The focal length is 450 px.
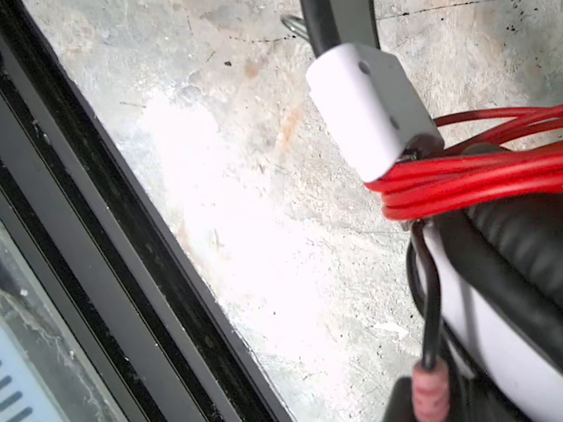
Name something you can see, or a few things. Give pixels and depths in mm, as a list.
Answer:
- jack plugs [430, 398]: 80 mm

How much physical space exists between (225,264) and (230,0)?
16.1cm

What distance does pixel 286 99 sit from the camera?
30.6 centimetres

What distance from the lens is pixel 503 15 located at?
262 mm

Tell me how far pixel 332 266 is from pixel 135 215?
0.133 meters

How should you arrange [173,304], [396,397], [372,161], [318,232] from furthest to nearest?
[173,304], [318,232], [372,161], [396,397]

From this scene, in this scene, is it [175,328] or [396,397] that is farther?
[175,328]

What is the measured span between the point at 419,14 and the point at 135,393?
11.62 inches

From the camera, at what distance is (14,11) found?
349mm

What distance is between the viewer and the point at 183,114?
1.063 ft

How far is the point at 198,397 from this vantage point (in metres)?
0.345

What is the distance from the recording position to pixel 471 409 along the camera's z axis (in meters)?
0.080

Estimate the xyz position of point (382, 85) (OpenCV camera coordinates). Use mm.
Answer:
(28, -33, 125)

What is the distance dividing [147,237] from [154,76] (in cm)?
9.8

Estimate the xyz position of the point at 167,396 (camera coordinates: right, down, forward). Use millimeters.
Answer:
(-63, 108, 348)

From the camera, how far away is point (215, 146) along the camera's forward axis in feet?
1.055

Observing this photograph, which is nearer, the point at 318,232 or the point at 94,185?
the point at 318,232

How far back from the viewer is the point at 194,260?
1.095ft
